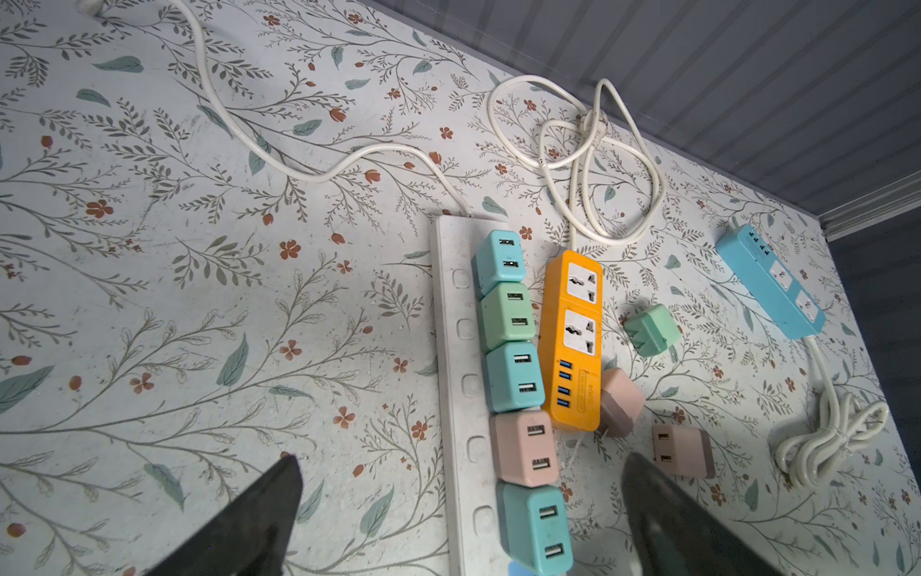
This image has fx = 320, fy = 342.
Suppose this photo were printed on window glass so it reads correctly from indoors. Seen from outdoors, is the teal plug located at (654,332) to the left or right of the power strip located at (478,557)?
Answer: Left
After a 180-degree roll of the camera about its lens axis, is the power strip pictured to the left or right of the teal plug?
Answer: Right
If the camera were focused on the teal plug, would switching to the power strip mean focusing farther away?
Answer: No
